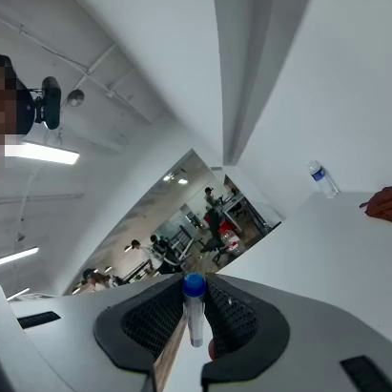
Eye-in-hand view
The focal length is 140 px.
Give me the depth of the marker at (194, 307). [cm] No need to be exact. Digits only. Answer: 9
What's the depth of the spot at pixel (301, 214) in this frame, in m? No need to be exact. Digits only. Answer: 0.67
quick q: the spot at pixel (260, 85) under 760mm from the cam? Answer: yes
